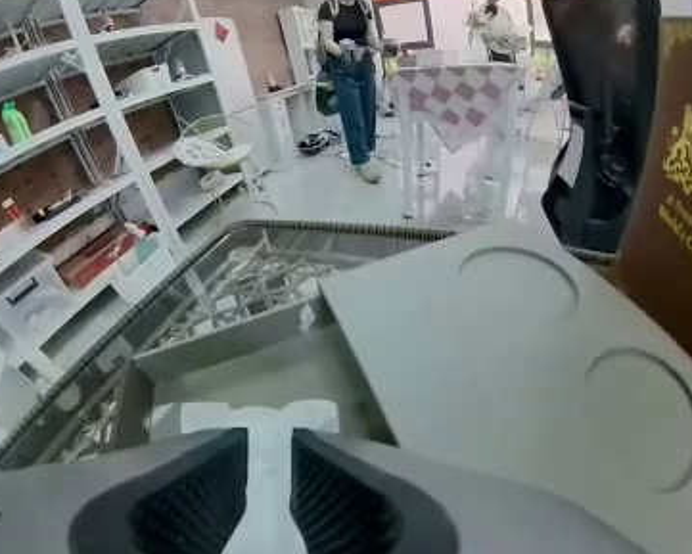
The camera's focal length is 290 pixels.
* **point [94, 359] depth (centimeters):** 21.6
* **point [510, 138] distance from viewpoint (centimeters):** 125.8
* **depth at point [87, 409] (centimeters):** 17.9
* **distance from camera to point [342, 173] (centimeters):** 245.1
